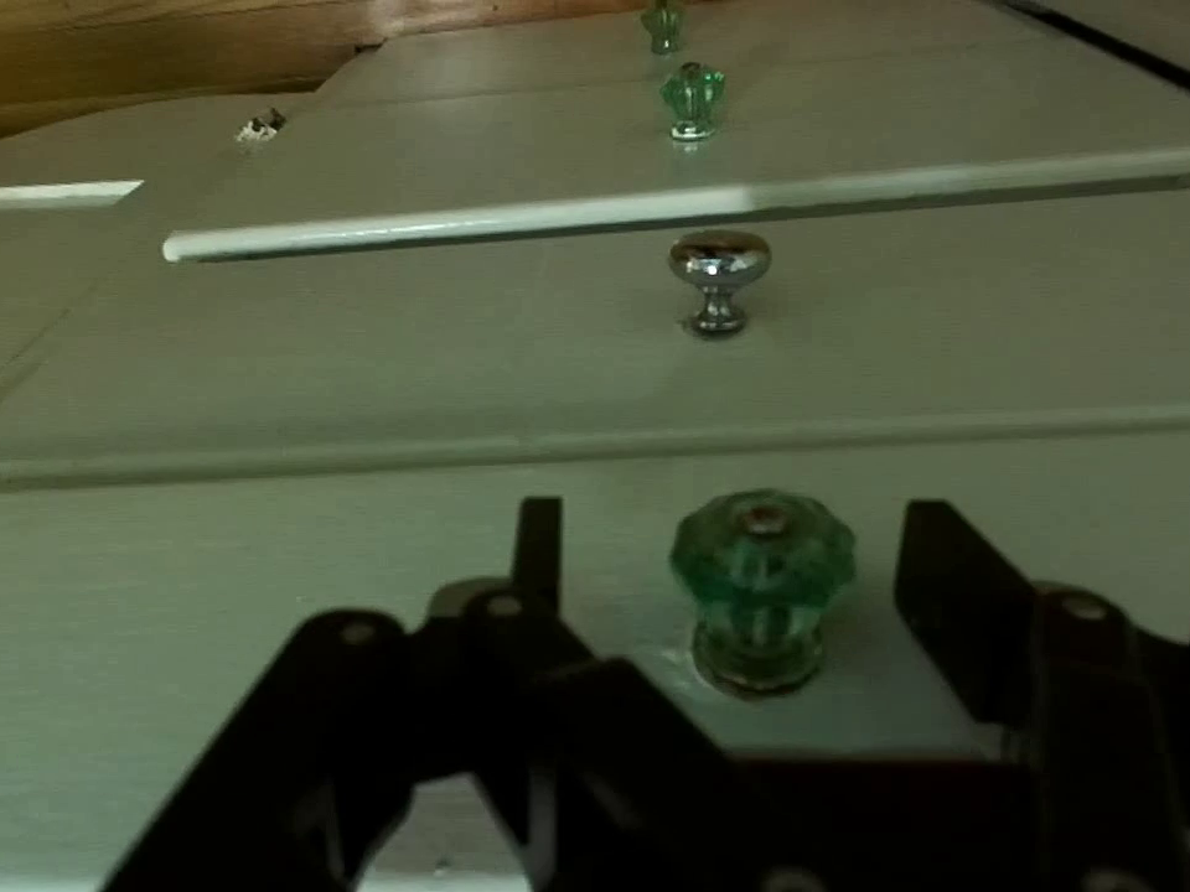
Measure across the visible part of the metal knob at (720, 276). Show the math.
True span ≈ 3.2 cm
Opposite edges: (720, 231), (720, 336)
Apparent span = 336 - 231 = 105 px
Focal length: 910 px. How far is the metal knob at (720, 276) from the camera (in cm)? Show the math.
Distance from the camera = focal length × true span / apparent span = 910 × 3.2 / 105 = 27.7 cm
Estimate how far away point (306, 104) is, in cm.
63.1
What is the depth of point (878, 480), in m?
0.204
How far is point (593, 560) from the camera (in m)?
0.191
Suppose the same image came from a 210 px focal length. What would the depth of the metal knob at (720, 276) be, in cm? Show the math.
Distance from the camera = focal length × true span / apparent span = 210 × 3.2 / 105 = 6.4 cm
